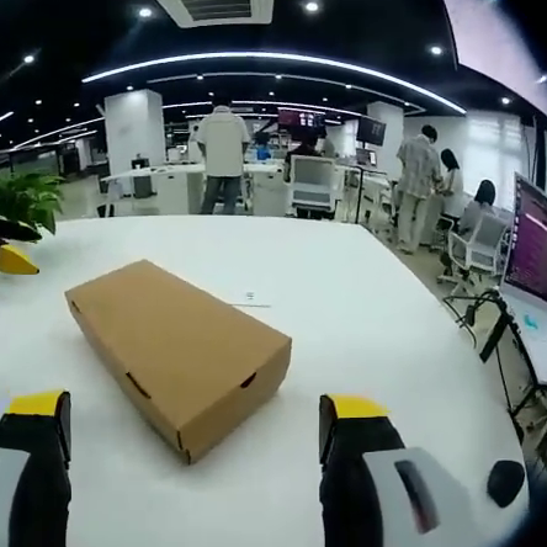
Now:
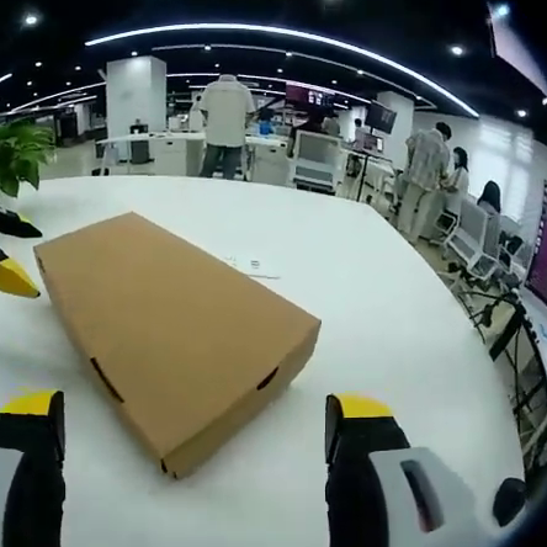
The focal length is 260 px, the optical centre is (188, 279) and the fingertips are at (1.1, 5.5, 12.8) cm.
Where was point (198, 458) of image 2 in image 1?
[209, 443]
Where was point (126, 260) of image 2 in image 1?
[142, 302]
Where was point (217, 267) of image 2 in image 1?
[208, 301]
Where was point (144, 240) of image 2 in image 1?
[154, 284]
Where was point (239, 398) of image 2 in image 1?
[230, 391]
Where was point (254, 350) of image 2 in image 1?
[238, 361]
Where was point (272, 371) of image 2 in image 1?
[251, 375]
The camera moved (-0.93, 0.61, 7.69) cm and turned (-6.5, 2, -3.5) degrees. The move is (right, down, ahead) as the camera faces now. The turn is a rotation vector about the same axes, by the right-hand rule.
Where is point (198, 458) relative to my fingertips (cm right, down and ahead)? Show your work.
Match in image 1: (209, 443)
Lens distortion: large, but it mostly cancels out here
Without the rotation = (209, 443) rotated by (6.5, -2, 3.5) degrees = (190, 405)
Parallax in y = 405 − 458 = -53 px
Pixels from centre = 405 − 279 = 126 px
Depth = (focal length × move down − pixels from centre × move ahead) ÷ parallax = (260 × 0.61 − 126 × 7.69) ÷ (-53) = (158.6 − 968.94) ÷ (-53) = -810.34 ÷ (-53) = 15.3 cm
Right of the camera ≈ 0.7 cm
Down from the camera ≈ 12.8 cm
From the fingertips = (right, down, depth) − fingertips = (0.7, 12.8, 15.3) − (1.1, 5.5, 12.8) = (-0.4, 7.3, 2.5) cm
Between the fingers? no
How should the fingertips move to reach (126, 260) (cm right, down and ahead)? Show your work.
Match in image 1: (142, 302)
Lens distortion: small
Without the rotation = (142, 302) rotated by (6.5, -2, 3.5) degrees = (132, 269)
Parallax in y = 269 − 260 = 9 px, too small to triangulate
Estimated depth ≈ 25.4 cm
Right of the camera = (x − centre x) × depth ÷ focal length = (126 − 188) × 25.4 ÷ 260 = -6.1 cm
Down from the camera = (y − centre y) × depth ÷ focal length = (260 − 279) × 25.4 ÷ 260 = -1.9 cm
From the fingertips = (right, down, depth) − fingertips = (-6.1, -1.9, 25.4) − (1.1, 5.5, 12.8) = (-7.2, -7.4, 12.6) cm
Between the fingers? no
